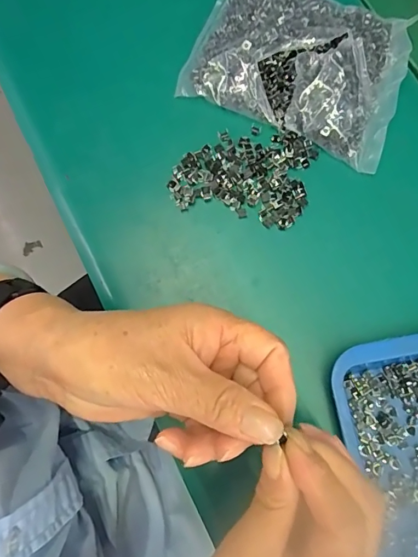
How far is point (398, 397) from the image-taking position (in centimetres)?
28.6

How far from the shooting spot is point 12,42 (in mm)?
1080

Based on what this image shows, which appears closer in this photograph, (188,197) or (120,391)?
(120,391)

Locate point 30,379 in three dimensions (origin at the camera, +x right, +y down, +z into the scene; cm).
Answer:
(-9.2, 5.2, 22.6)

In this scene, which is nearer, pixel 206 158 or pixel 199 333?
pixel 199 333

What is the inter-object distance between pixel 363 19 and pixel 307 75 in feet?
0.24

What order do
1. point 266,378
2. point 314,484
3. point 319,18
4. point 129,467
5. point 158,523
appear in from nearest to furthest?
point 314,484
point 266,378
point 319,18
point 129,467
point 158,523

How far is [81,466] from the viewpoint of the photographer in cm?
36.2

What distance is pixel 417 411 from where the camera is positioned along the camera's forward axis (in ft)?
0.93

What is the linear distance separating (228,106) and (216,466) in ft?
0.90

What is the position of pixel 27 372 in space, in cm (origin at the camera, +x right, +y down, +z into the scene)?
(-9.3, 4.8, 22.4)

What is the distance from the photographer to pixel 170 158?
335mm

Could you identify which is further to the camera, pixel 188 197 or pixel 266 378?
pixel 188 197

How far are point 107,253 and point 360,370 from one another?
201 mm

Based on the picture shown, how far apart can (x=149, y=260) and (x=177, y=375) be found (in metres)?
0.14

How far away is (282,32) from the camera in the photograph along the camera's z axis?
1.067ft

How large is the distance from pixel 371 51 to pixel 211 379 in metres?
0.29

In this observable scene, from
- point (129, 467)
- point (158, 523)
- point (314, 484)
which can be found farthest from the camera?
point (158, 523)

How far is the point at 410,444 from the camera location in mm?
280

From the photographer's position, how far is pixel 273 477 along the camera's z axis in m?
0.20

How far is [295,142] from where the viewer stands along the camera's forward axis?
328 millimetres

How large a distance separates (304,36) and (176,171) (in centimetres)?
14.2

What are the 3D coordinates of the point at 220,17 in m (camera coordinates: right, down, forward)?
(0.009, -0.214, 0.345)
